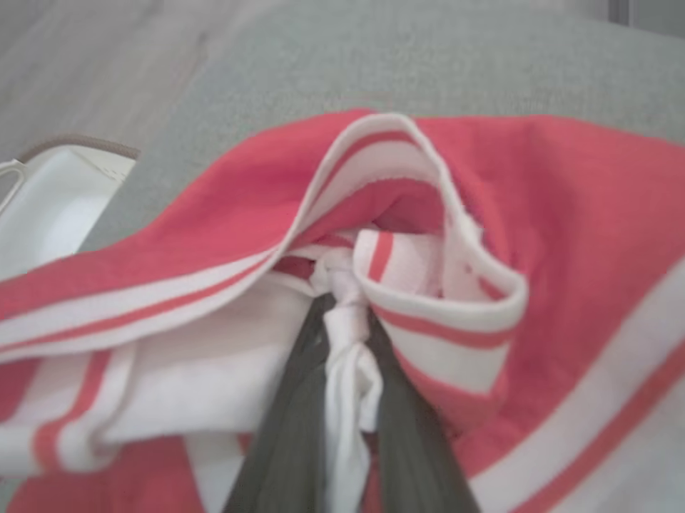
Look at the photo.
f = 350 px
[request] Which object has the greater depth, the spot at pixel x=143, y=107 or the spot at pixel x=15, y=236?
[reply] spot at pixel x=143, y=107
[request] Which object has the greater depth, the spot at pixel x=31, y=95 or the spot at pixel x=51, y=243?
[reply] spot at pixel x=31, y=95
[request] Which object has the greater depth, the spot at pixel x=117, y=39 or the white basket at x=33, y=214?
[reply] spot at pixel x=117, y=39
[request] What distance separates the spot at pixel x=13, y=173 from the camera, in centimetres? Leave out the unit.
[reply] 43.7
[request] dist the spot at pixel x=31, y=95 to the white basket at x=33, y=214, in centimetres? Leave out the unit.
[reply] 45.1
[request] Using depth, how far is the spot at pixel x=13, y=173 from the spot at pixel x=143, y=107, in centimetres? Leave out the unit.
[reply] 28.8
